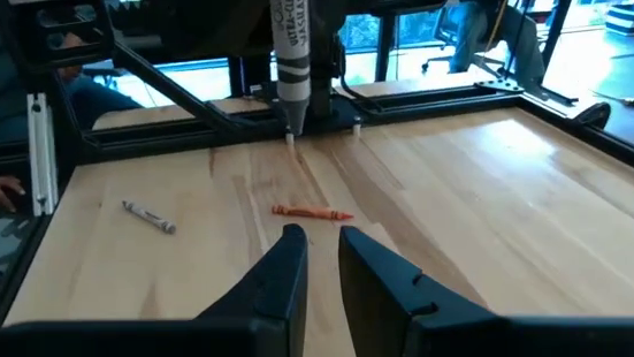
Would the orange crayon seen at [308, 212] remain out ahead of the end effector after it moves 200 millimetres forward? Write 1 for yes and 0 for no. 1
To center the gripper on the grey crayon seen at [162, 223], go left or right? left
How far in the gripper's pointing direction does the grey crayon seen at [162, 223] lie beyond the fingertips (millimeters)? 267
